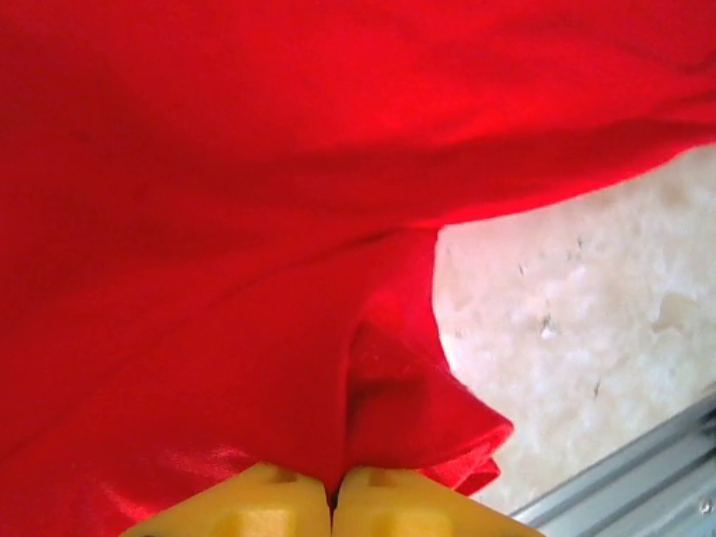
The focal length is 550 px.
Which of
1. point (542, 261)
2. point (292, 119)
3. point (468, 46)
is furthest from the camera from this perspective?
point (542, 261)

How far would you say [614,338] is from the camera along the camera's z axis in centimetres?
36.1

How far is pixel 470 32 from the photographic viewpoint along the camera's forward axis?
289 mm

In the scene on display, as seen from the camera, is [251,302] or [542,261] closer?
[251,302]

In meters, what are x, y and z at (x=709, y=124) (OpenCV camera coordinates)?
(0.218, -0.089, 0.353)

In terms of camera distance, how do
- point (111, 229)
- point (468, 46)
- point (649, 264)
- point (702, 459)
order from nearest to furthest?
point (111, 229) → point (468, 46) → point (649, 264) → point (702, 459)

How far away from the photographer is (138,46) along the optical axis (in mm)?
224

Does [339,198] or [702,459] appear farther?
[702,459]

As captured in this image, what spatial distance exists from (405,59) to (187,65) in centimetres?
10.7

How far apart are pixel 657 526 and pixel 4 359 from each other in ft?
1.39

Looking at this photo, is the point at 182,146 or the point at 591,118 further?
the point at 591,118

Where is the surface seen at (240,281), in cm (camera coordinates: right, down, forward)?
(-5.0, 0.5, 23.1)

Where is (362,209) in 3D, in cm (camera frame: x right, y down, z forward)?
(0.2, -2.7, 25.5)

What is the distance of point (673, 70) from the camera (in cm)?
34.2

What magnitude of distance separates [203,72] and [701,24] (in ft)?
1.01

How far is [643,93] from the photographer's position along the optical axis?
333 millimetres

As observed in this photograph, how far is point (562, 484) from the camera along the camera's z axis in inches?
13.87

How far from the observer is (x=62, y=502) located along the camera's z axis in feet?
0.67

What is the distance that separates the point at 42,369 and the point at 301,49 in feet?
0.58

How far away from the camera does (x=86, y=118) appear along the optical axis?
0.22 metres

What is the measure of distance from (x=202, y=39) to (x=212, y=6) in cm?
1.5

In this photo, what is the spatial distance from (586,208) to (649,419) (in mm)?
158

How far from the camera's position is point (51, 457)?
205 millimetres
